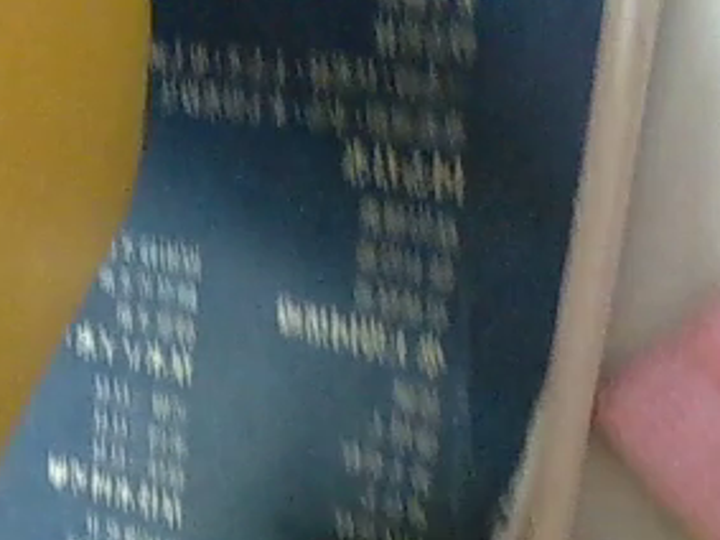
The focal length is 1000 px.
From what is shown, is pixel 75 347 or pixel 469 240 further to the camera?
pixel 75 347

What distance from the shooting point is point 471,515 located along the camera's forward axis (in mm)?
77

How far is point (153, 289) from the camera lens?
0.296 ft

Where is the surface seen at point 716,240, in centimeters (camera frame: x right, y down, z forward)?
(2.9, -0.2, 8.1)

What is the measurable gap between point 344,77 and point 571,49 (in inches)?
0.73

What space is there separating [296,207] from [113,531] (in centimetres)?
3.8

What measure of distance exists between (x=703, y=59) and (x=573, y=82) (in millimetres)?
17

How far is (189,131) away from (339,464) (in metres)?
0.03

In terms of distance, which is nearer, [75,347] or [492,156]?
[492,156]

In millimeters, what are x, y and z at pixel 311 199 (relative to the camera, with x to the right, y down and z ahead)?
(-4, -6, 82)

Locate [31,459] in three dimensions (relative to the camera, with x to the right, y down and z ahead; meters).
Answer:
(-0.033, 0.019, 0.100)

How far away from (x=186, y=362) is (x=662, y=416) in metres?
0.04

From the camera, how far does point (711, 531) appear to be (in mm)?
82

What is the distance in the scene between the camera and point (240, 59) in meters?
0.08

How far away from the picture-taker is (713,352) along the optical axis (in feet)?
0.27

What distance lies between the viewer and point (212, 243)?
0.09 m

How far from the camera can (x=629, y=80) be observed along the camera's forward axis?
2.77 inches

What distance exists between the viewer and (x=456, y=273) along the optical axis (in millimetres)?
75

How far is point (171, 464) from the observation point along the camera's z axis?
0.09m

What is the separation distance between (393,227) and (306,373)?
15 millimetres
